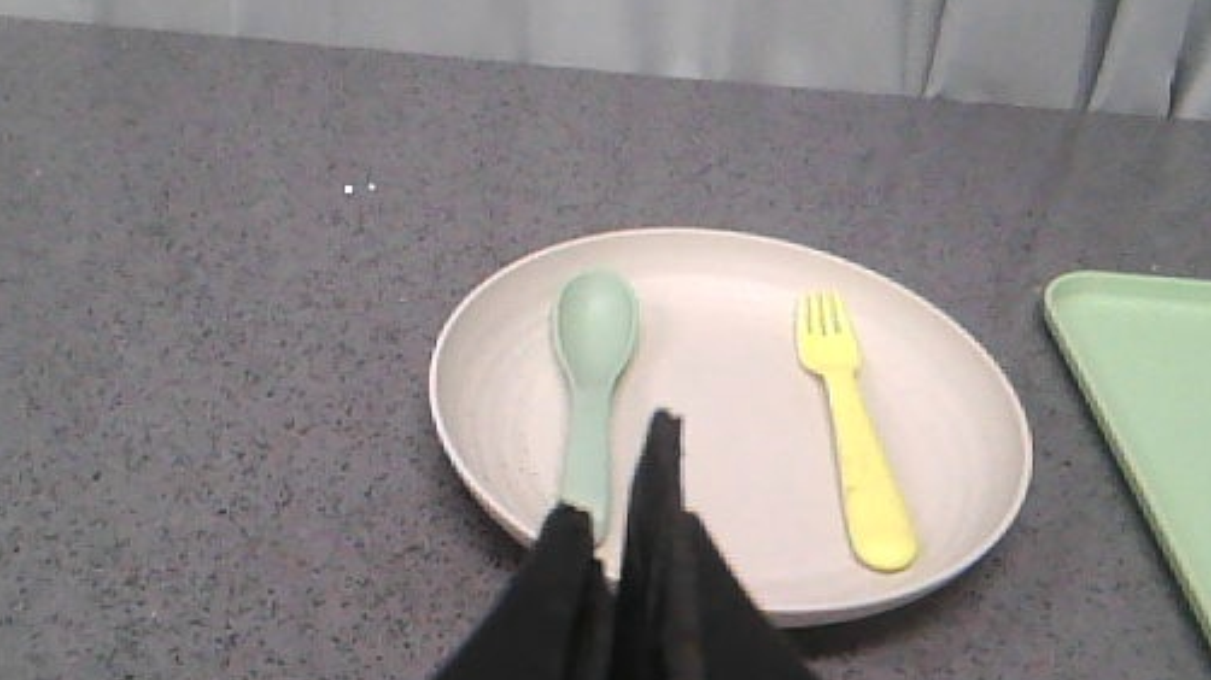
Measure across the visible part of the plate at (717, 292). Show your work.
Physical size: about 22.0 cm
Opposite edges: (444, 326), (1019, 507)
Apparent size = sqrt((1019 - 444)^2 + (507 - 326)^2) = 603 px
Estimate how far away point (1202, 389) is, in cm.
51.9
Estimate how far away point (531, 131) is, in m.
0.670
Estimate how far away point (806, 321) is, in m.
0.515
